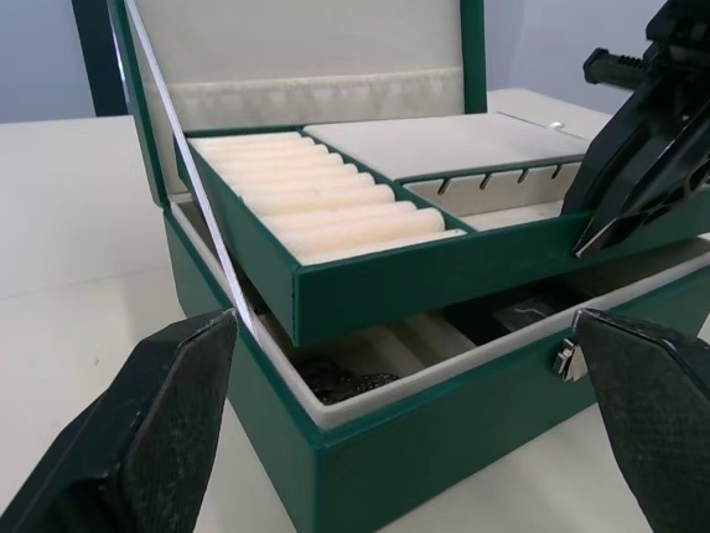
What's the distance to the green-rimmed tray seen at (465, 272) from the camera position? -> Its depth is about 0.146 metres.
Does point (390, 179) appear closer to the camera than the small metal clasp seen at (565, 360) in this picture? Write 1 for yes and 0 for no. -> 0
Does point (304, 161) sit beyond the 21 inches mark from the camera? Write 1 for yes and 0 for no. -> 0
